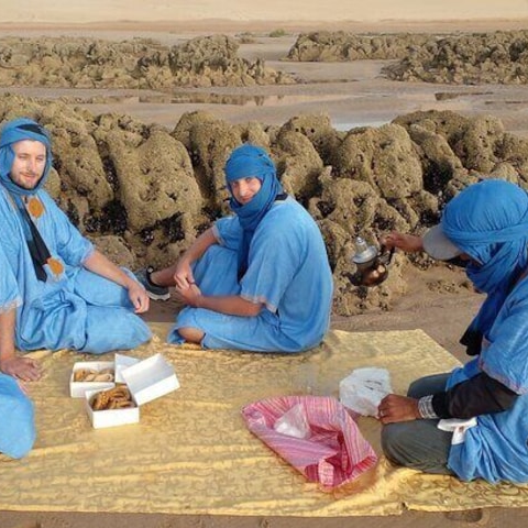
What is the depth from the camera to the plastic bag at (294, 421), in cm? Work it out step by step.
Edges: (273, 426), (309, 426)
Real size across the view ≈ 18.2 cm
Size in pixels = 309 - 273 = 36 px
Focal length ≈ 700 px
Distance = focal length × real size / size in pixels = 700 × 18.2 / 36 = 353.9 cm
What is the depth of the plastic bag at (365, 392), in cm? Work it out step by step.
Edges: (338, 391), (392, 391)
Real size across the view ≈ 29.5 cm
Size in pixels = 392 - 338 = 54 px
Distance = focal length × real size / size in pixels = 700 × 29.5 / 54 = 382.4 cm
